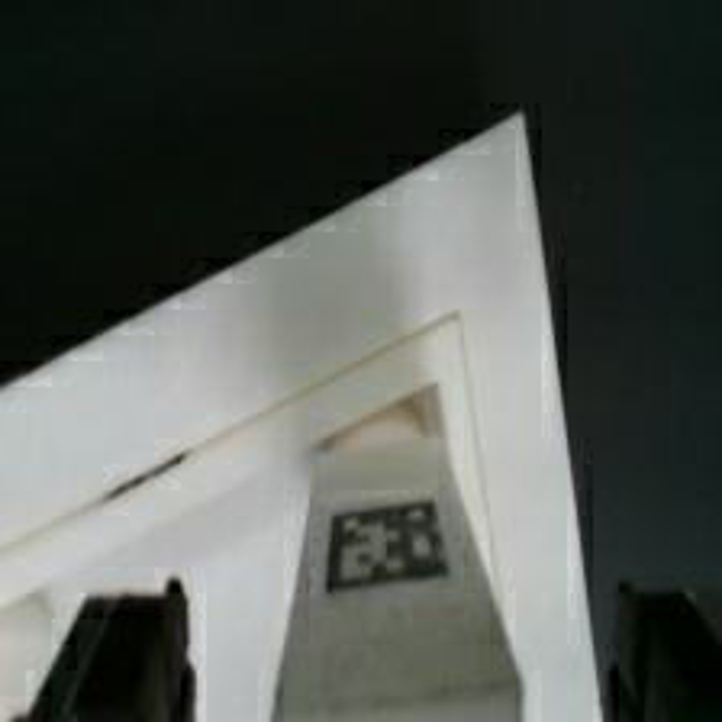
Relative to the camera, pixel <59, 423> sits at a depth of 11.7 centimeters.
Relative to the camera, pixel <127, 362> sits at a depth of 11.6 centimeters.
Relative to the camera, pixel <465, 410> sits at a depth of 11.7 centimeters.
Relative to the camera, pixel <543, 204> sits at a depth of 14.1 centimeters.
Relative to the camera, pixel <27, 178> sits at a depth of 13.9 centimeters.
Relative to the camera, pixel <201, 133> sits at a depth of 13.9 centimeters.
